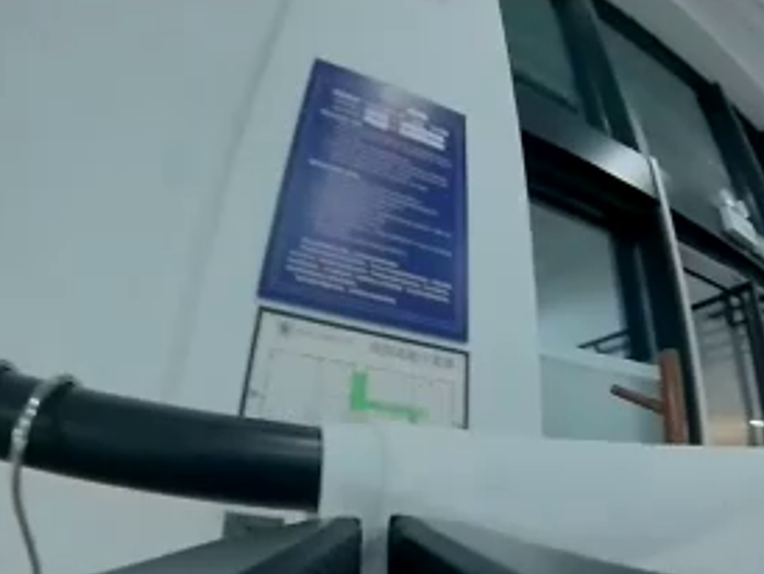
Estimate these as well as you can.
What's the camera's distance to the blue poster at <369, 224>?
approximately 59.6 centimetres
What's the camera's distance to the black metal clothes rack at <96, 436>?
approximately 9.5 centimetres
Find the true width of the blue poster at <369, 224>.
approximately 28.0 centimetres
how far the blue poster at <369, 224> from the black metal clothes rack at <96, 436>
approximately 52.8 centimetres
